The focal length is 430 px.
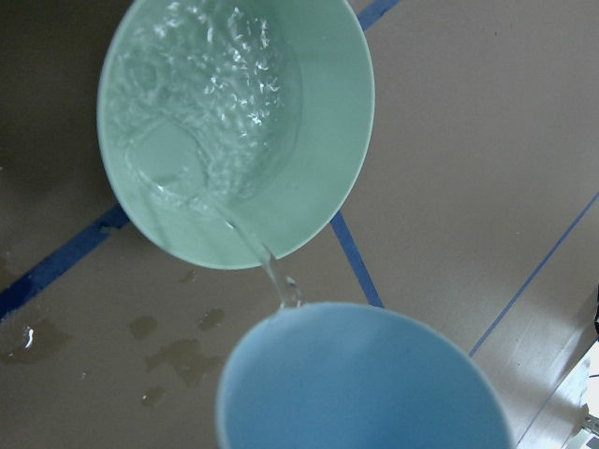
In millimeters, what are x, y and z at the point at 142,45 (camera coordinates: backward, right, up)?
(-162, -59, 67)

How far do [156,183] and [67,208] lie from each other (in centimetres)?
3.6

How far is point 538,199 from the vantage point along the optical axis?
1.479 feet

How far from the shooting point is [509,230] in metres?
0.43

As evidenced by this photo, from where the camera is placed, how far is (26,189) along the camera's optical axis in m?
0.16

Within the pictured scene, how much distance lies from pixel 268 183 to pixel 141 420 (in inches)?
5.58

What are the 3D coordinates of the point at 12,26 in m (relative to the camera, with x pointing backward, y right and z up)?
(-0.143, -0.095, 0.065)

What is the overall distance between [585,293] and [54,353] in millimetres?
742

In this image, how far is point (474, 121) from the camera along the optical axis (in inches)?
12.97

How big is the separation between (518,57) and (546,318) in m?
0.41

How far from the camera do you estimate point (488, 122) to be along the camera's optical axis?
0.34m

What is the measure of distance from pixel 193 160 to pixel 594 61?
16.96 inches

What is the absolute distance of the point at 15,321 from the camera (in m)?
0.17

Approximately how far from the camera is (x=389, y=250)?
0.32 m

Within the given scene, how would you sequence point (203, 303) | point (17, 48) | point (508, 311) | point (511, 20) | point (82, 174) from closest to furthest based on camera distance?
point (17, 48) < point (82, 174) < point (203, 303) < point (511, 20) < point (508, 311)

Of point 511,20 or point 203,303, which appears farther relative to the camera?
point 511,20

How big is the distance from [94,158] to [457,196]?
27.5 centimetres

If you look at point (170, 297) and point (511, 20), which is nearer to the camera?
point (170, 297)

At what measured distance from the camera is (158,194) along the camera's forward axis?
185 mm

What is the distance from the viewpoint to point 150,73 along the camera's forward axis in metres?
0.17

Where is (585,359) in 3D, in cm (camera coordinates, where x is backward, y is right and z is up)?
(-83.1, 55.2, -26.5)

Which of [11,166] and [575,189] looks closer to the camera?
[11,166]

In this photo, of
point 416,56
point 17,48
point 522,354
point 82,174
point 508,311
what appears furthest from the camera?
point 522,354
